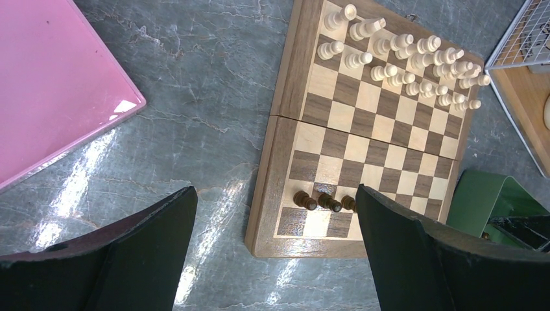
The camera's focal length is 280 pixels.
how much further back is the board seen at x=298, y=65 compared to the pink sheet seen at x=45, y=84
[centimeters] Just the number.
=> 6.1
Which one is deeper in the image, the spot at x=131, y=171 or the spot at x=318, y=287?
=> spot at x=318, y=287
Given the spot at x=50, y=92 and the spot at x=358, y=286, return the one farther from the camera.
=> spot at x=358, y=286
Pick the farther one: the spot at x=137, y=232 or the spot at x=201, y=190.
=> spot at x=201, y=190
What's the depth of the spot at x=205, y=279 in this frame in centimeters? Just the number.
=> 28.8
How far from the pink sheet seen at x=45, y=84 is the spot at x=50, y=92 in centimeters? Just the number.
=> 0.7
